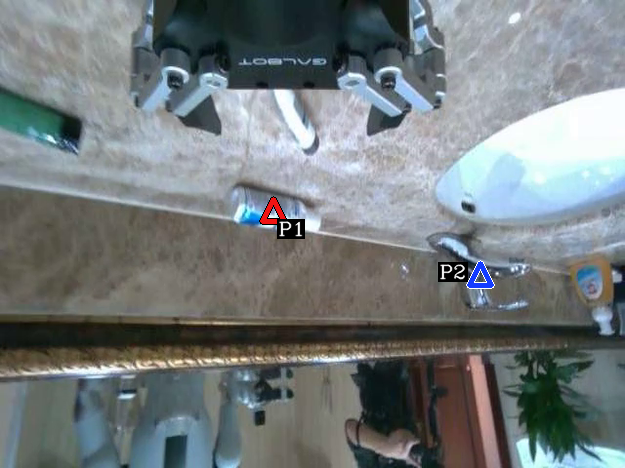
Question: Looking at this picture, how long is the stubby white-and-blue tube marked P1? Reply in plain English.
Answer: End to end, the stubby white-and-blue tube marked P1 spans about 5.6 in.

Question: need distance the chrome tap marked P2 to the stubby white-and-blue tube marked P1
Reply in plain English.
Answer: The distance of the chrome tap marked P2 from the stubby white-and-blue tube marked P1 is about 17.6 in.

